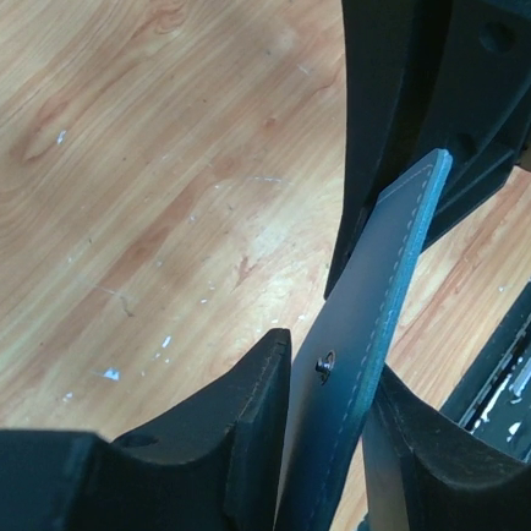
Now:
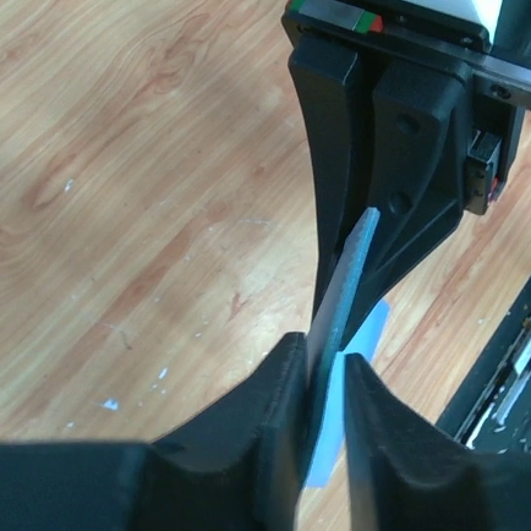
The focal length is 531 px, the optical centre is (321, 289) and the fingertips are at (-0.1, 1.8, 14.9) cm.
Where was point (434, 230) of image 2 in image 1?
[481, 186]
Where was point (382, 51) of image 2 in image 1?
out of view
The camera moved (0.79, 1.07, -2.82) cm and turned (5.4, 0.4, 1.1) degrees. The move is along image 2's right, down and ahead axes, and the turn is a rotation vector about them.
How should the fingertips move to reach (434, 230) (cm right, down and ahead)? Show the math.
In image 1: (481, 186)
Lens distortion: small
Corrected for the turn = (481, 186) rotated by (-5.4, -0.4, -1.1) degrees = (473, 234)
Parallax in x = 473 − 434 = 39 px
Pixels from centre = 473 − 321 = 152 px
Depth = (focal length × move right − pixels from centre × move ahead) / parallax = (531 × 0.79 − 152 × (-2.82)) / 39 = (419.49 − (-428.64)) / 39 = 848.13 / 39 = 21.7 cm
Right of the camera = (x − centre x) × depth / focal length = (434 − 321) × 21.7 / 531 = 4.6 cm
Down from the camera = (y − centre y) × depth / focal length = (230 − 289) × 21.7 / 531 = -2.4 cm
From the fingertips = (right, down, depth) − fingertips = (4.6, -2.4, 21.7) − (-0.1, 1.8, 14.9) = (4.7, -4.2, 6.8) cm
Would the fingertips close on that exact spot? no
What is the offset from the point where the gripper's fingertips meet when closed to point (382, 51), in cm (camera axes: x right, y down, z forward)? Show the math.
In image 1: out of view, so can't triangulate
Depth ≈ 14.6 cm
Right of the camera = (x − centre x) × depth / focal length = (382 − 321) × 14.6 / 531 = 1.7 cm
Down from the camera = (y − centre y) × depth / focal length = (51 − 289) × 14.6 / 531 = -6.5 cm
From the fingertips = (right, down, depth) − fingertips = (1.7, -6.5, 14.6) − (-0.1, 1.8, 14.9) = (1.8, -8.3, -0.3) cm
Would the fingertips close on that exact spot? no
